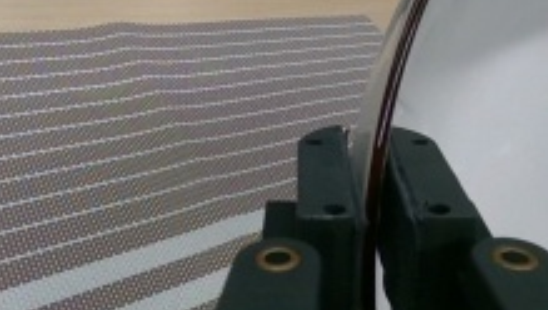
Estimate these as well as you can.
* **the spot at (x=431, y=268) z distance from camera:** 3 inches
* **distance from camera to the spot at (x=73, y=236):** 9 inches
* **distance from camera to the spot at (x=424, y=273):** 3 inches
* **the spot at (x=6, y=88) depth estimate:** 11 inches
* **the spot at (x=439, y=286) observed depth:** 3 inches
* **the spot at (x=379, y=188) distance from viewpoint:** 4 inches
